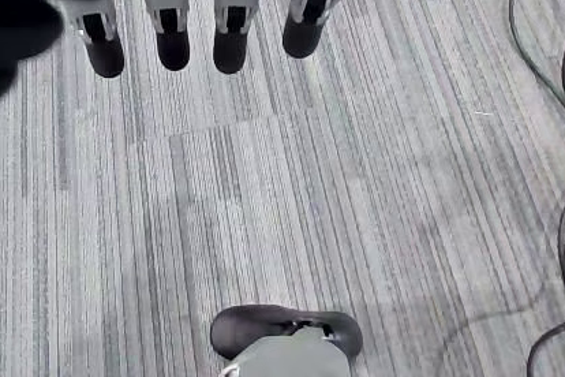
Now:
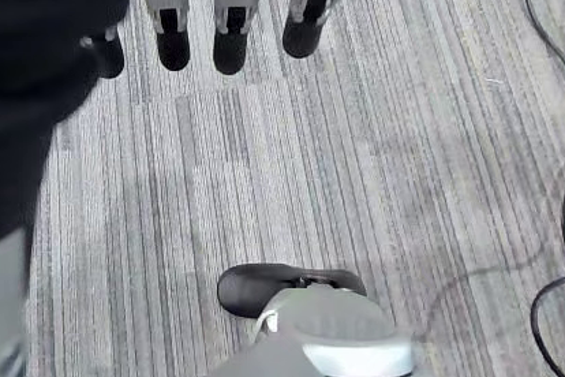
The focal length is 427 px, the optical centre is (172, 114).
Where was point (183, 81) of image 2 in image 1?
[176, 118]
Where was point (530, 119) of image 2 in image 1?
[523, 152]
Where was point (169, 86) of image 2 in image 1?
[163, 125]
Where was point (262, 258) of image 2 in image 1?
[256, 300]
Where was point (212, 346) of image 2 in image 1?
out of view
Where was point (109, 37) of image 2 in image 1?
on the gripper
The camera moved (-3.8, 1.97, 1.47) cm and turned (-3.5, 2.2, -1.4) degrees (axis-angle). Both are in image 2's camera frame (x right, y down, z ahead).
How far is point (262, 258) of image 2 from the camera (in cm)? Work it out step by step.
In image 1: (256, 300)
Lens distortion: small
Without the rotation = (256, 300) rotated by (3.5, -2.2, 1.4) degrees = (233, 270)
Disparity in x = 233 - 262 = -29 px
Pixels from centre = 233 - 172 = 61 px
Depth = (focal length * move right - pixels from centre * move ahead) / disparity = (427 * (-3.8) - 61 * 1.47) / (-29) = (-1622.6 - 89.67) / (-29) = -1712.27 / (-29) = 59.0 cm
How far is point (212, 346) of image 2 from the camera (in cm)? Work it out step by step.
In image 1: out of view, so can't triangulate
Depth: about 55.1 cm
